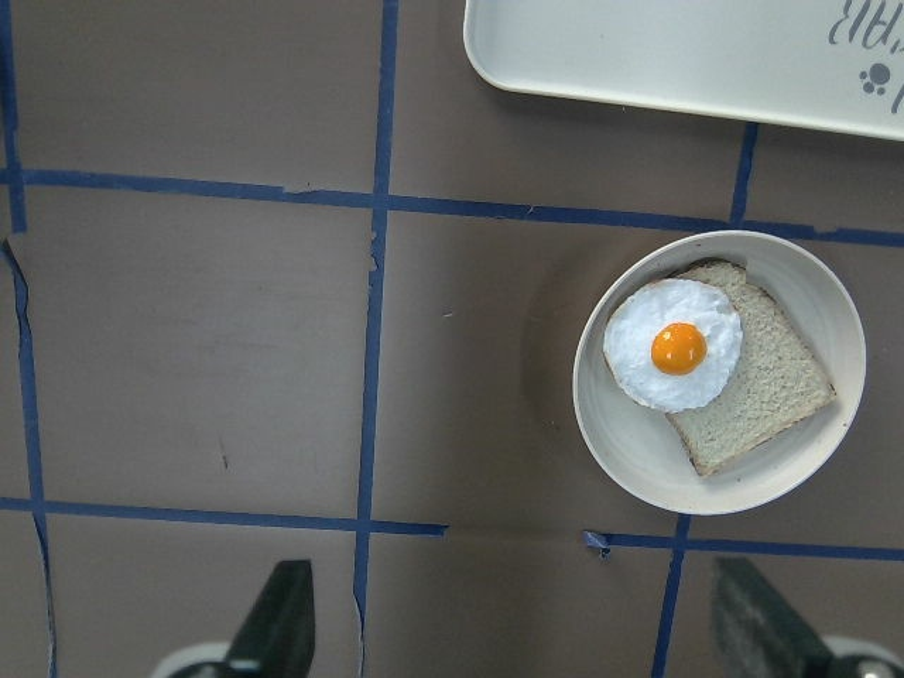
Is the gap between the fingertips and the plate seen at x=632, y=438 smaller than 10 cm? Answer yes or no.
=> no
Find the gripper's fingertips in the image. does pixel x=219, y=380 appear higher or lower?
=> higher
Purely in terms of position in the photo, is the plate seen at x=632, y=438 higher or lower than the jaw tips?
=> higher
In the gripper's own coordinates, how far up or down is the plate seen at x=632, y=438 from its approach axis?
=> down: 4.6 cm
